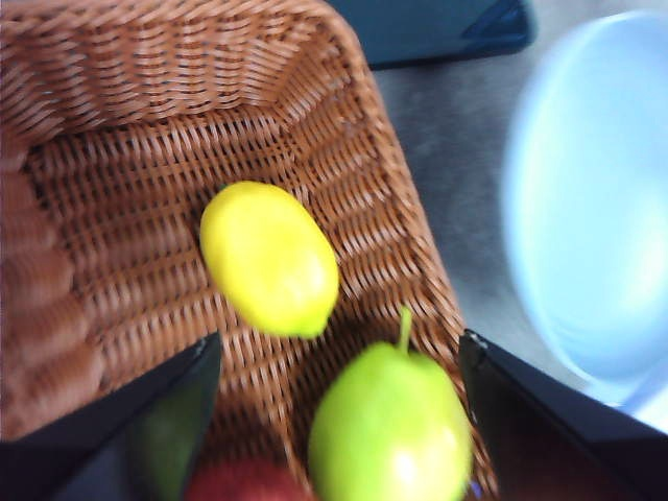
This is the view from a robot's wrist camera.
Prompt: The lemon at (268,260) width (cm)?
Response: around 5.2 cm

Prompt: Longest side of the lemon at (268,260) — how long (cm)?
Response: around 8.0 cm

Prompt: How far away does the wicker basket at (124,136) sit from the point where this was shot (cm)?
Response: around 23.7 cm

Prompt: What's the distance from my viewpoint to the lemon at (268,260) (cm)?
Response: around 20.5 cm

